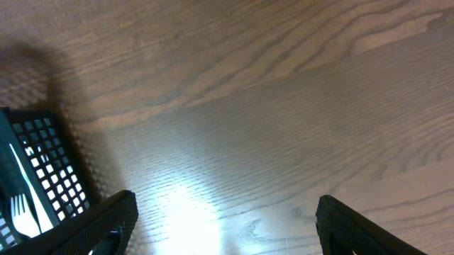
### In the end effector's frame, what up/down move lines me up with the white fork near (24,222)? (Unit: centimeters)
down 16.4 cm

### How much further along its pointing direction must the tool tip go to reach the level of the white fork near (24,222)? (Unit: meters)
approximately 0.142 m

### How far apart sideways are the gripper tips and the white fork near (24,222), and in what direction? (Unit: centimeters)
left 25.9 cm

